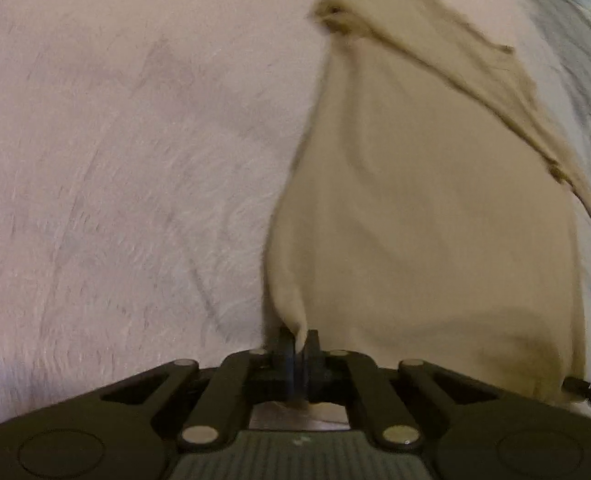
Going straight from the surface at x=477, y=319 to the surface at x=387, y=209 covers 11.2 cm.
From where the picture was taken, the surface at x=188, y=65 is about 18.3 cm away.
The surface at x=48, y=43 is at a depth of 14.6 cm.
